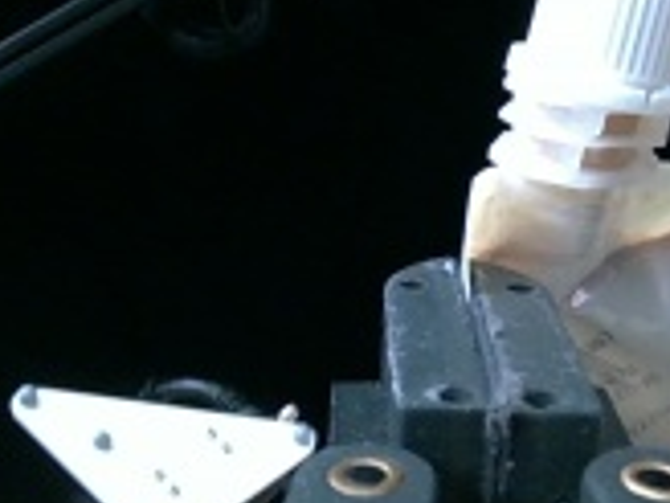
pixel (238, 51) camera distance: 105.4 cm.
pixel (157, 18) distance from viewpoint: 102.2 cm.
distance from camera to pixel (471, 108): 112.9 cm.
